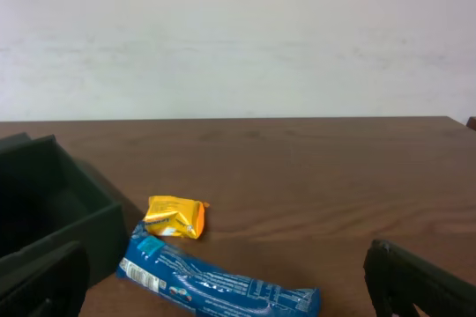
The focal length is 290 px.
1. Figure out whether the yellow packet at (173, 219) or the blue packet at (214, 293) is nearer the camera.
The blue packet
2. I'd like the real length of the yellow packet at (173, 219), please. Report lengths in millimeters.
62 mm
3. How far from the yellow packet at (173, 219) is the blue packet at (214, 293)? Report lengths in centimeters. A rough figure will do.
11 cm
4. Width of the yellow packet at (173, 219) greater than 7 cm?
Nope
